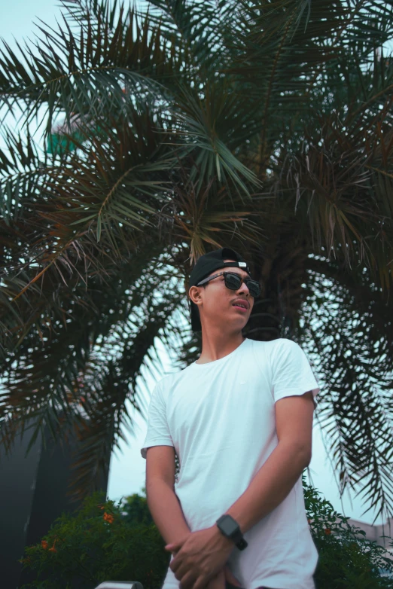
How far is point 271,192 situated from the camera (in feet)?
14.3

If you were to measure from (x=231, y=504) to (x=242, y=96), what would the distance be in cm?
333

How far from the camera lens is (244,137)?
4406 mm

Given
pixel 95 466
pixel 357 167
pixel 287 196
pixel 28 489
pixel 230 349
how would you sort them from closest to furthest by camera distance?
pixel 230 349, pixel 357 167, pixel 287 196, pixel 95 466, pixel 28 489

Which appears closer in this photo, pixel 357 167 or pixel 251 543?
pixel 251 543

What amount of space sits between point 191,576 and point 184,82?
4088mm

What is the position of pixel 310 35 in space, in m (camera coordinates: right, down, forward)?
(0.83, -1.88, 4.01)

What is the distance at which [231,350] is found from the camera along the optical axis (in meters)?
2.34

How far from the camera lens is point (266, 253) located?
473 cm

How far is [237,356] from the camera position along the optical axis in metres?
2.23

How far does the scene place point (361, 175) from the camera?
12.2ft

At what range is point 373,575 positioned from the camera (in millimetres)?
2852

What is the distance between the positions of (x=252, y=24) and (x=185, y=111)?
828mm

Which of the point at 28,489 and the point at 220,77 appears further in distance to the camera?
the point at 28,489

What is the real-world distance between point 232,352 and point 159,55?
333cm

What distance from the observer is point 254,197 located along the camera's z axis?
437 cm

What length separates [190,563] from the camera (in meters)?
1.68

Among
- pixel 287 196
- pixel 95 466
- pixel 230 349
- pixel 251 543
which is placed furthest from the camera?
pixel 95 466

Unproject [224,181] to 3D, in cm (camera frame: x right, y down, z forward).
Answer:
(21, -82, 402)

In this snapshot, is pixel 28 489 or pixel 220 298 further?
pixel 28 489

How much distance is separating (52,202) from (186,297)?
75.0 inches

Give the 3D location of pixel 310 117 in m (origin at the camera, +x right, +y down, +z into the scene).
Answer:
(1.05, -1.63, 5.09)

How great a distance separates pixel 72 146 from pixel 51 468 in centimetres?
472
